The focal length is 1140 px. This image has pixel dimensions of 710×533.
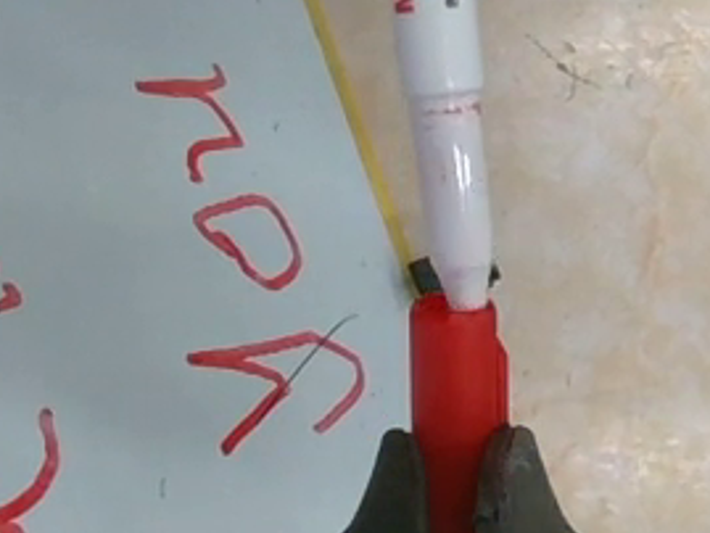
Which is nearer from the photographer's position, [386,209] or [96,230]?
[96,230]

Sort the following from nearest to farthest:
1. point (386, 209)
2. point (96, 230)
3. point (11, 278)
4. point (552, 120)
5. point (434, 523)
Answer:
point (434, 523) < point (11, 278) < point (96, 230) < point (386, 209) < point (552, 120)

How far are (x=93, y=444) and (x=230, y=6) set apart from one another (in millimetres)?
147

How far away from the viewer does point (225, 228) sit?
325mm

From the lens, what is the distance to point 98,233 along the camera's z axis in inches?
11.67

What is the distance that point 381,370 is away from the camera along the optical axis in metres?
0.347

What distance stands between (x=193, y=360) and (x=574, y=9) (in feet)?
0.643

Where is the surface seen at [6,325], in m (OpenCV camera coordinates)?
(-0.079, 0.014, 0.270)

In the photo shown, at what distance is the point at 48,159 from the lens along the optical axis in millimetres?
293

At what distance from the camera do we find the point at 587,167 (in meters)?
0.399

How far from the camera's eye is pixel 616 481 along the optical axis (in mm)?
386

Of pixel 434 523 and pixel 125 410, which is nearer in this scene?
pixel 434 523

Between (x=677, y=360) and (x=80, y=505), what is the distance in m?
0.215

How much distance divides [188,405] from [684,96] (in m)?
0.213

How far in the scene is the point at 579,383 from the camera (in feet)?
1.280

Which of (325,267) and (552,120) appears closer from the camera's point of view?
(325,267)

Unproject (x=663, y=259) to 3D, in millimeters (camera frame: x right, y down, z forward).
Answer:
(109, -2, 393)

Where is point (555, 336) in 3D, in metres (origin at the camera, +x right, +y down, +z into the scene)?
(0.070, 0.025, 0.393)

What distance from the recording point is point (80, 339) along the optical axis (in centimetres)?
28.2

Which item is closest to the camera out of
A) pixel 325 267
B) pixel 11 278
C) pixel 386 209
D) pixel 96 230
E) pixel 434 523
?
pixel 434 523

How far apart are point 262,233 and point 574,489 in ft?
0.470

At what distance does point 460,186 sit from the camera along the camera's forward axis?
0.441 ft

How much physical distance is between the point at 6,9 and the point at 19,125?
3.2 cm
